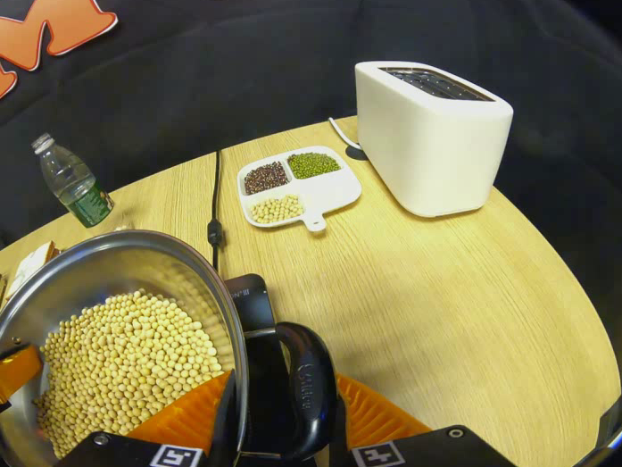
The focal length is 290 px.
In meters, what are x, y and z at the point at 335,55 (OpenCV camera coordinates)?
(0.063, -0.406, 0.474)

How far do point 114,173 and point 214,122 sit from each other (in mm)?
262

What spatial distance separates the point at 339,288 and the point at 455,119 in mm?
180

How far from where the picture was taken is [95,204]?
27.4 centimetres

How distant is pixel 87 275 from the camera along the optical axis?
0.183m

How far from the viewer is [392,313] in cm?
20.9

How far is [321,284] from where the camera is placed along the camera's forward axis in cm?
23.5

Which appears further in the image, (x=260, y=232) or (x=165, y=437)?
(x=260, y=232)

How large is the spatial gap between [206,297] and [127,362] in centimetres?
8.9

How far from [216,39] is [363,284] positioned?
51.6 cm

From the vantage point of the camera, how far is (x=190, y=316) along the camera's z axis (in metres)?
0.183

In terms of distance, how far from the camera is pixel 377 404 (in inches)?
3.72

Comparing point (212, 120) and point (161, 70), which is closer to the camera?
point (161, 70)

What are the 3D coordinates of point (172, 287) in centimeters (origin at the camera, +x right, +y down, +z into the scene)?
(-9.9, 4.4, 18.6)

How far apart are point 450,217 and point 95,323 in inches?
13.94

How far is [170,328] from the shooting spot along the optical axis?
6.94 inches

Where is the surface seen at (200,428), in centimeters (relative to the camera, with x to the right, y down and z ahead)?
(-3.7, 7.8, 7.4)

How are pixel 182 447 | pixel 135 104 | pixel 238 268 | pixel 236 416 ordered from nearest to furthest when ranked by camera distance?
pixel 182 447 → pixel 236 416 → pixel 238 268 → pixel 135 104

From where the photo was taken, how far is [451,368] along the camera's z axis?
0.168 metres

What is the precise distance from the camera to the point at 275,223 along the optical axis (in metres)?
0.284

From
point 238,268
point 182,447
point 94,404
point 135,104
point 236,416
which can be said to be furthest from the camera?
point 135,104

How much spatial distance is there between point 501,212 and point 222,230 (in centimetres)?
31.1

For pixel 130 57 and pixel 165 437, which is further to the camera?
pixel 130 57
